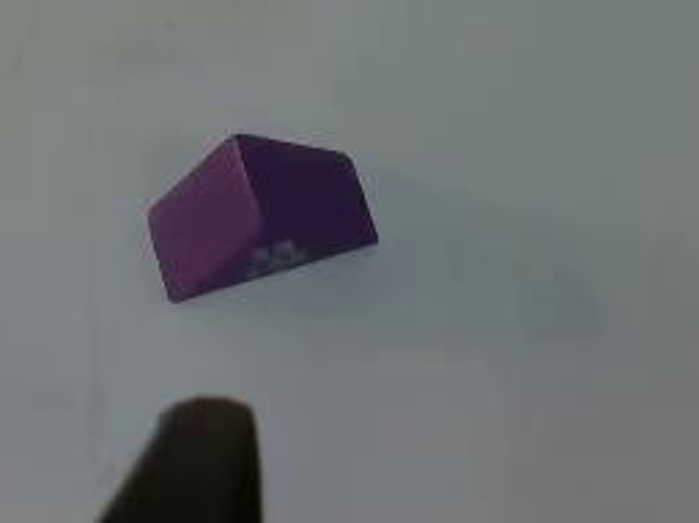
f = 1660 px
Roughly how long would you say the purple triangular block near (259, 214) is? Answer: 0.058 m.
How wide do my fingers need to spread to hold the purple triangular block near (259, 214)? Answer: 0.039 m.
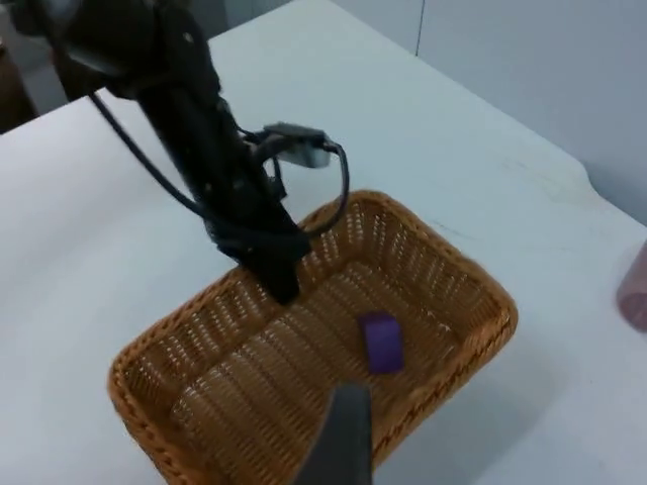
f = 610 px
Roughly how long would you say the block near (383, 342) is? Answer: 0.058 m.
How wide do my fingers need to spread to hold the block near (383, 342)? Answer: 0.033 m.
